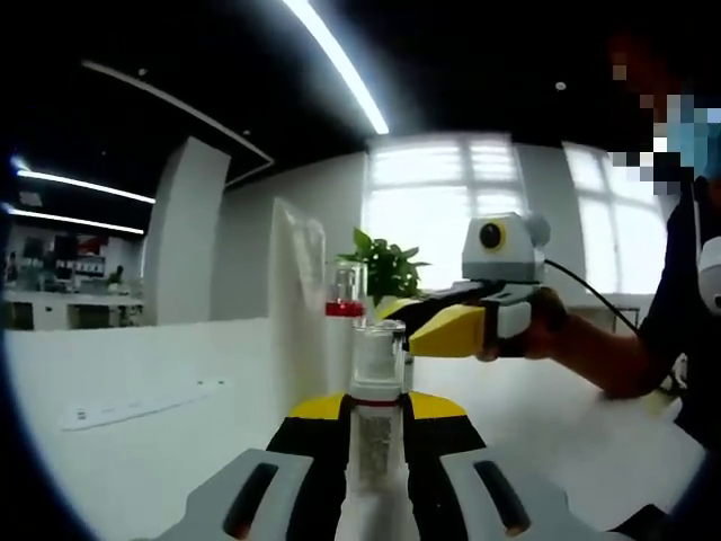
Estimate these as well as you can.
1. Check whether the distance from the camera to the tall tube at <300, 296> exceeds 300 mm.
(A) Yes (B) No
(B) No
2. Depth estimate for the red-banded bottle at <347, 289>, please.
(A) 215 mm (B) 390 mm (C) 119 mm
(A) 215 mm
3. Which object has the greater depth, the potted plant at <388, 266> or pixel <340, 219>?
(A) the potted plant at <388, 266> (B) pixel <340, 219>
(B) pixel <340, 219>
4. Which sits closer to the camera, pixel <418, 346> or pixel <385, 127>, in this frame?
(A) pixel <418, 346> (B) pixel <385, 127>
(A) pixel <418, 346>
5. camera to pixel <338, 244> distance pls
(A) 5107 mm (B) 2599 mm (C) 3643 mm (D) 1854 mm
(B) 2599 mm
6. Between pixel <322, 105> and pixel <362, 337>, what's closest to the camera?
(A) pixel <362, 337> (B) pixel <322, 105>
(A) pixel <362, 337>
